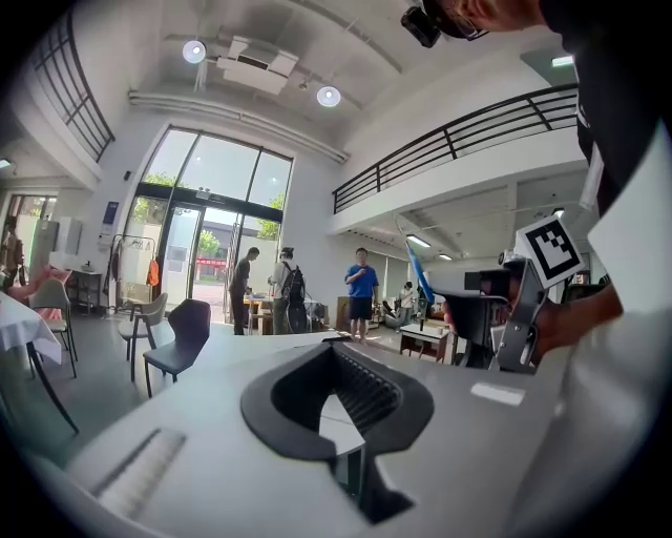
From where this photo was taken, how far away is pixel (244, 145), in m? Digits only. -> 3.198
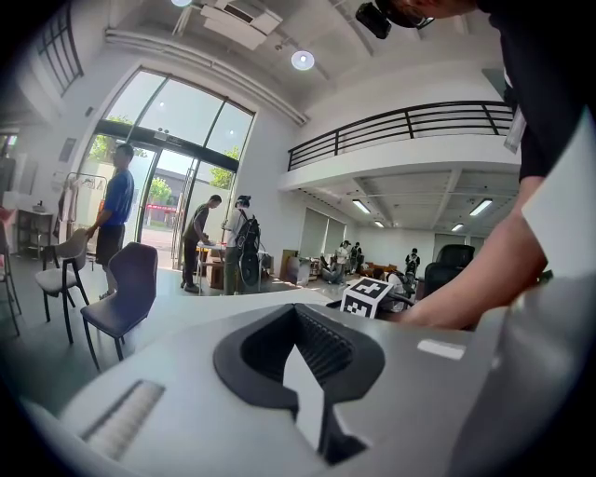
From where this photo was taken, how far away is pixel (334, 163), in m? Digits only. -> 2.601
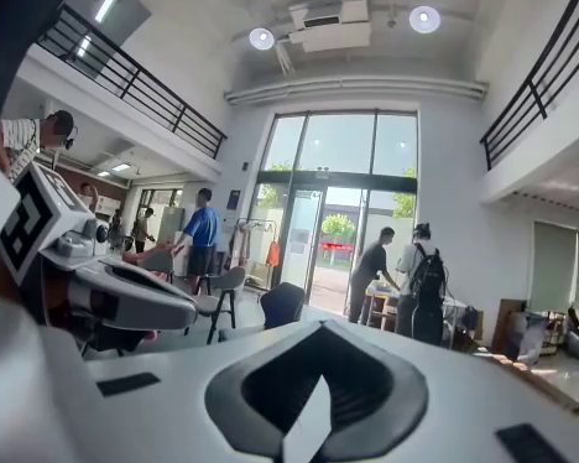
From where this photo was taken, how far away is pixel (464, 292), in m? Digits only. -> 2.194
